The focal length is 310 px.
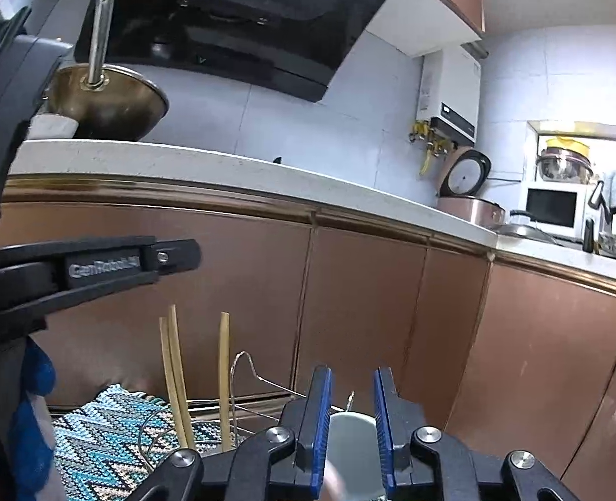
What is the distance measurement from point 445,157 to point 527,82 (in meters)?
0.681

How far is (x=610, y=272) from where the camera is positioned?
468 millimetres

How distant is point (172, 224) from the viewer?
0.390 metres

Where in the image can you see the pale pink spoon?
(333, 499)

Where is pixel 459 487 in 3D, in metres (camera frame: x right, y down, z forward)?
(0.031, 0.050, 0.046)

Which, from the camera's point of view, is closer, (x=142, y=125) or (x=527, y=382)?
(x=142, y=125)

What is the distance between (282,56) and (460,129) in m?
0.882

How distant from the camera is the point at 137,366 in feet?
1.254

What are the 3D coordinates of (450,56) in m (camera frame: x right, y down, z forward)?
(0.631, -0.972, 1.167)

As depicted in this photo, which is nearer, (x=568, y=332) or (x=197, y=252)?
(x=197, y=252)

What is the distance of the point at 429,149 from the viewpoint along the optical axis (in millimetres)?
1328

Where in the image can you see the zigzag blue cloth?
[95, 436]

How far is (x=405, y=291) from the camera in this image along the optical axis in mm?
622

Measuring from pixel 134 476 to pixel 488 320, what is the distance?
2.949 feet

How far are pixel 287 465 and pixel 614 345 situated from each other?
818mm

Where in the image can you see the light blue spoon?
(353, 449)

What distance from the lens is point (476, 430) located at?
28.50 inches

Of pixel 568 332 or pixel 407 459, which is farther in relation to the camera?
pixel 568 332

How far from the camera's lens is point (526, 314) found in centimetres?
66.5

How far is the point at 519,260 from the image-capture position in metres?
0.706
